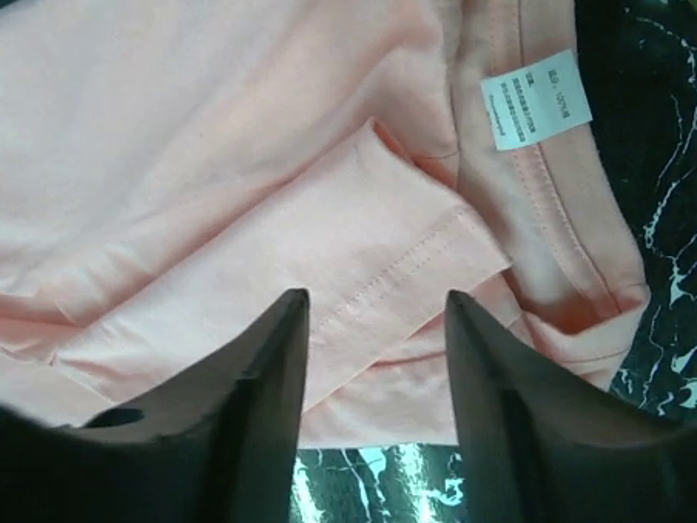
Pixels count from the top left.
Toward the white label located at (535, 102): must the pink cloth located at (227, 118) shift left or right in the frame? right
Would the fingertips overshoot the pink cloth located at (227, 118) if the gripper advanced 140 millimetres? yes
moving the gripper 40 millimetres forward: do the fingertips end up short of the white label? yes
